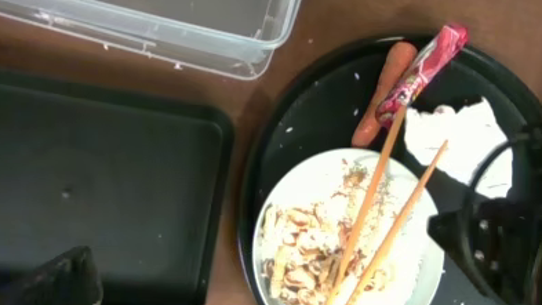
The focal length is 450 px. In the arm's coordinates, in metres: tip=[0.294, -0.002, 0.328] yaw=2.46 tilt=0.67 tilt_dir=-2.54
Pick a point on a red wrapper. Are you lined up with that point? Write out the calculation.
Red wrapper: pixel (425, 69)
Spot straight below the gripper: (238, 211)
Gap right in the image ≈ 0.178 m
Gap up in the image ≈ 0.141 m
Image right, in the arm's axes = (cos(yaw), sin(yaw)) = (cos(2.46), sin(2.46)) = (-0.777, 0.630)
Image up, in the arm's axes = (-sin(yaw), cos(yaw)) = (-0.630, -0.777)
Move = gap right · image right + gap up · image up = 0.178 · (-0.777, 0.630) + 0.141 · (-0.630, -0.777) = (-0.227, 0.003) m
Target = tip + move = (0.294, -0.002) + (-0.227, 0.003) = (0.067, 0.001) m
Length of the move = √((-0.227)² + 0.003²) = 0.227 m
Lined up (within 0.02 m)? 0.227 ≥ 0.02, so no
